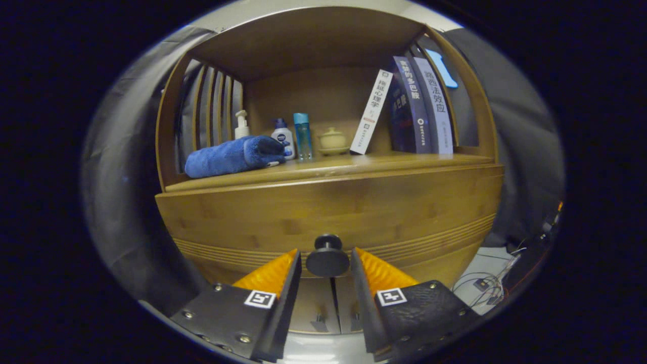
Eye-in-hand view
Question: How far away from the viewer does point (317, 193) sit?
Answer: It's roughly 16.1 centimetres from the lens.

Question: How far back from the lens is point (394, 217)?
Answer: Depth: 16.9 centimetres.

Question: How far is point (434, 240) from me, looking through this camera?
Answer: Maybe 17.4 centimetres.

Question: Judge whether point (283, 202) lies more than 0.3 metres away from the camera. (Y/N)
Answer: N

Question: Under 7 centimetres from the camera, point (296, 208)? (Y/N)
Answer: N

